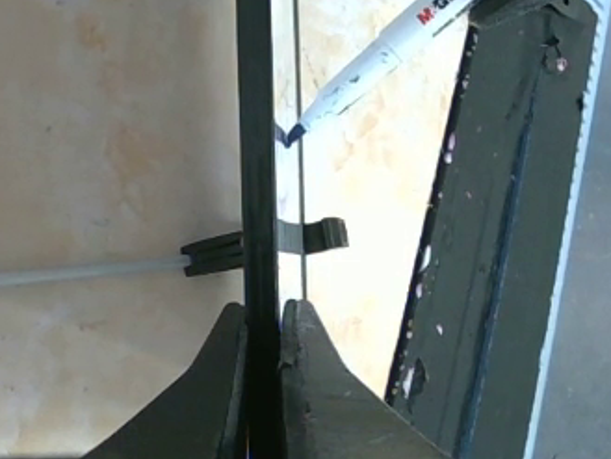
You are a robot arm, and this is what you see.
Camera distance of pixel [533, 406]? approx. 48.6 centimetres
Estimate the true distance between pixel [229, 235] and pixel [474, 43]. approx. 21.4 centimetres
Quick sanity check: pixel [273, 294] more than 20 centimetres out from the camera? no
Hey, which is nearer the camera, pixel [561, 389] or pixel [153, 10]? pixel [153, 10]
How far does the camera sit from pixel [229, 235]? approx. 33.6 centimetres
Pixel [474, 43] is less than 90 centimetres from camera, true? yes
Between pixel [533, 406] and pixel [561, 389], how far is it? approx. 3.3 centimetres
